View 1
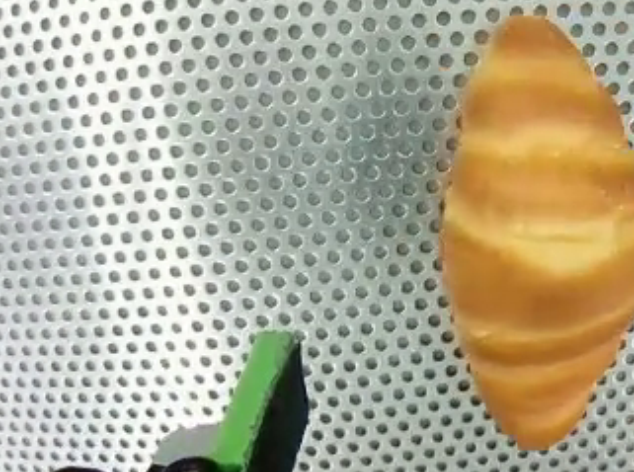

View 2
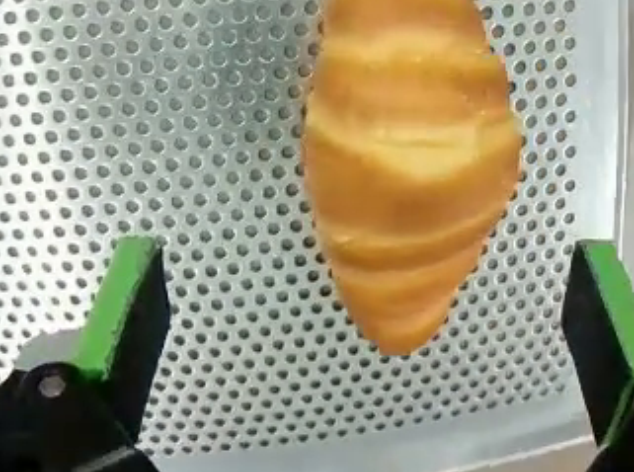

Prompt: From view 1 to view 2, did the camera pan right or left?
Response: Right.

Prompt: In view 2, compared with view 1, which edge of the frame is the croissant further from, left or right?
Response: Right.

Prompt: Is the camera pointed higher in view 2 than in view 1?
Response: No.

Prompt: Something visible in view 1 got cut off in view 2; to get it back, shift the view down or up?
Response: Up.

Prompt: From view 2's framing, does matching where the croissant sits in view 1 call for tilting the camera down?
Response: No.

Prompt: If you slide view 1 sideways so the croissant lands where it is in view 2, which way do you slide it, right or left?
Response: Left.

